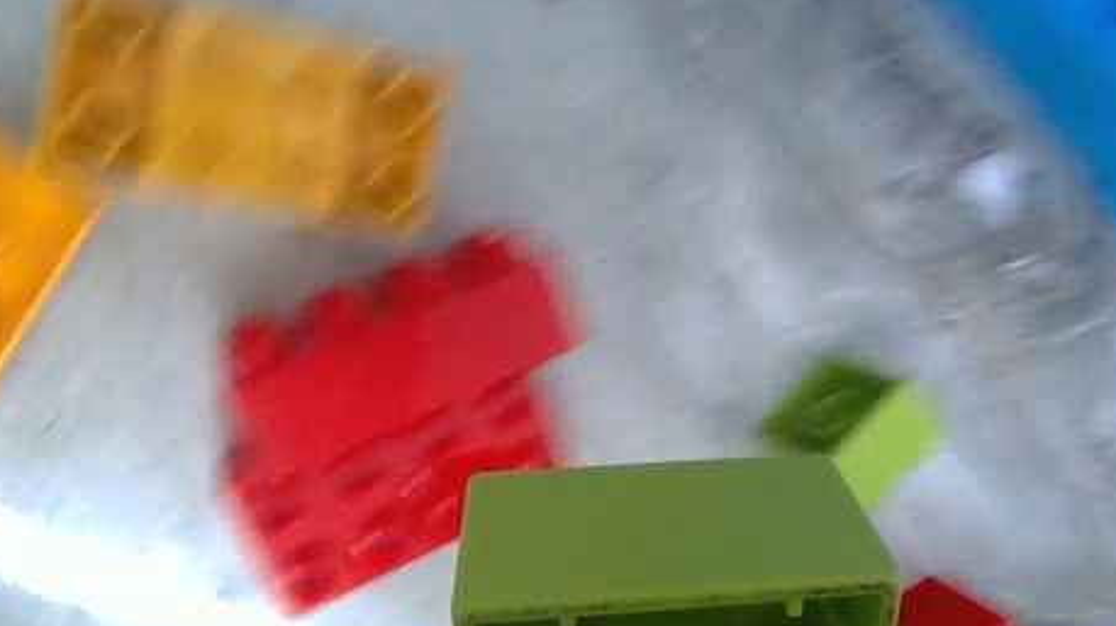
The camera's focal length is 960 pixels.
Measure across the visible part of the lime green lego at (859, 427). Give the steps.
Real span ~ 3.5 cm
Edges: (808, 379), (905, 471)
Apparent span = sqrt((905 - 808)**2 + (471 - 379)**2) = 134 px
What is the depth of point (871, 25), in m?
0.24
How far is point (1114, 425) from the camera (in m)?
0.31
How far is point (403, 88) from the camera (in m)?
0.18
